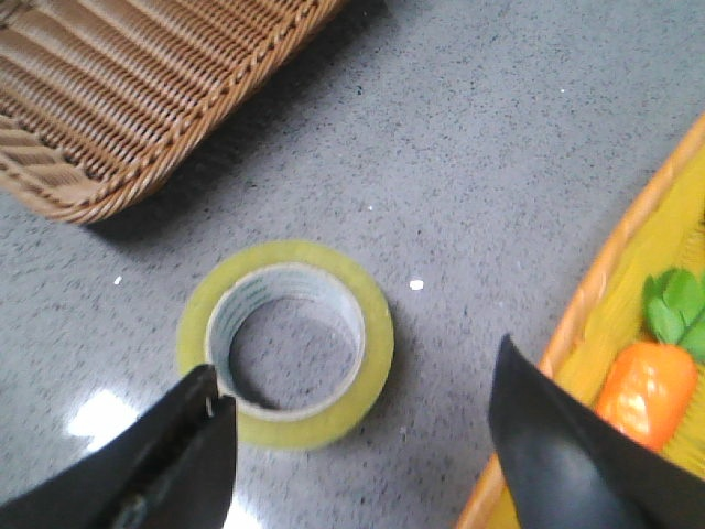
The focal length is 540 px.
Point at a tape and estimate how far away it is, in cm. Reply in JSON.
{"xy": [268, 272], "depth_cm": 29.3}
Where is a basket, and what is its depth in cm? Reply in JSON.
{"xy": [114, 85], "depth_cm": 37.6}
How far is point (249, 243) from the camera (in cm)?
34.9
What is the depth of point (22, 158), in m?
0.312
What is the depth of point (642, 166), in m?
0.376
